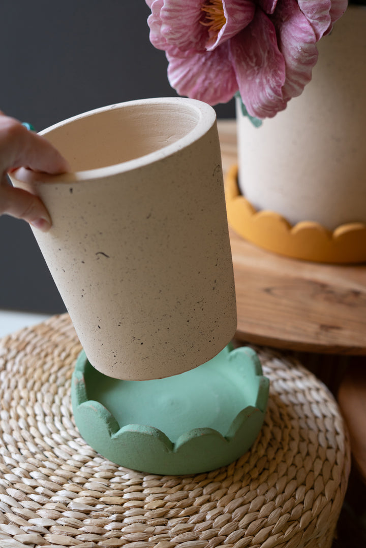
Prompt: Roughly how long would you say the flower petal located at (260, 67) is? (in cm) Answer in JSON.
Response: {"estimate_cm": 7.8}

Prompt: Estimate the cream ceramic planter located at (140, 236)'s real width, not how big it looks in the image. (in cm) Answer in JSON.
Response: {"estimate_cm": 11.7}

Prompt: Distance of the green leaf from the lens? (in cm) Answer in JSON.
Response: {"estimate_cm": 65.1}

